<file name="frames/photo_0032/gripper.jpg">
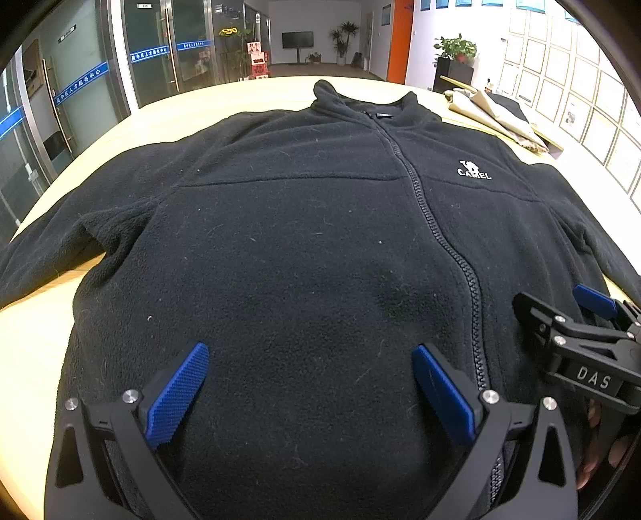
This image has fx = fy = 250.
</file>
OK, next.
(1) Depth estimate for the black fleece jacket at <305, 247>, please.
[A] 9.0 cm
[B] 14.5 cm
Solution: [B]
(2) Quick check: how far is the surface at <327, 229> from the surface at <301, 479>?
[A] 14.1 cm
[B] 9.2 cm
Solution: [A]
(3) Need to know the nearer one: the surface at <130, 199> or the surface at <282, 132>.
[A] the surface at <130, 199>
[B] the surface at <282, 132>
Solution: [A]
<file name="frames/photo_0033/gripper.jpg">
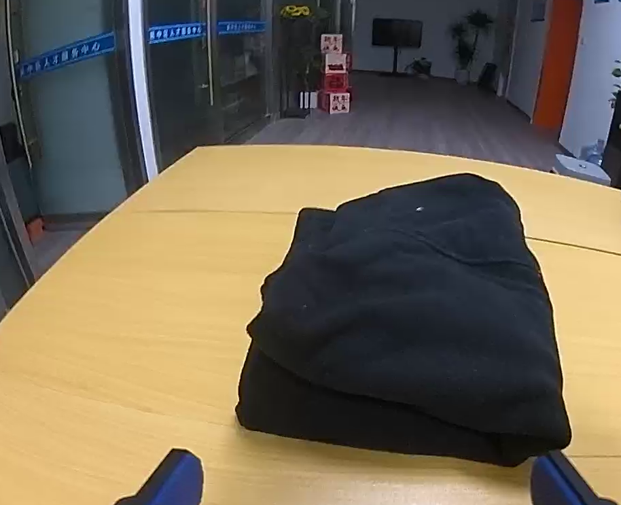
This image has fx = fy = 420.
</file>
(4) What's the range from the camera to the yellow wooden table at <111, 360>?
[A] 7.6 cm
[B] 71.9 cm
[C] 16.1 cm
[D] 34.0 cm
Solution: [D]
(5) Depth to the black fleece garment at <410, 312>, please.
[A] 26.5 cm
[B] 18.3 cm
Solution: [A]
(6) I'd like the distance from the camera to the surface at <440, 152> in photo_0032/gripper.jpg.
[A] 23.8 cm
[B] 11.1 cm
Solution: [A]
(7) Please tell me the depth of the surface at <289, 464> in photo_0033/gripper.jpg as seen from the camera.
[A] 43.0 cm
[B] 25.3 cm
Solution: [B]
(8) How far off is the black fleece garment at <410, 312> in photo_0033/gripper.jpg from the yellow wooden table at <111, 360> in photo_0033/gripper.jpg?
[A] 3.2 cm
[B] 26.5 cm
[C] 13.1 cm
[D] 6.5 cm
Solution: [B]
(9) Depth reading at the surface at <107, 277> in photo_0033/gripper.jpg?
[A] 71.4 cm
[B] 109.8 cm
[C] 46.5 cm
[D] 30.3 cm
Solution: [C]
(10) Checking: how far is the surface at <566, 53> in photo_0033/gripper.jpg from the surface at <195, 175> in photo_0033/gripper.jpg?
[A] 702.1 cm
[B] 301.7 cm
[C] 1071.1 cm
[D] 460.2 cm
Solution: [D]
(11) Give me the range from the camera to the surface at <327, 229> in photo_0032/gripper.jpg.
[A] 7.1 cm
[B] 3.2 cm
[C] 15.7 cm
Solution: [C]
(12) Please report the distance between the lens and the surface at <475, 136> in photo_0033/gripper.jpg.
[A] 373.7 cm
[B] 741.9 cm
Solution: [A]
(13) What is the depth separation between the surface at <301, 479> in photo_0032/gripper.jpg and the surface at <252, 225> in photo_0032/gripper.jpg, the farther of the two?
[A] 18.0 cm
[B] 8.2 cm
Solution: [B]
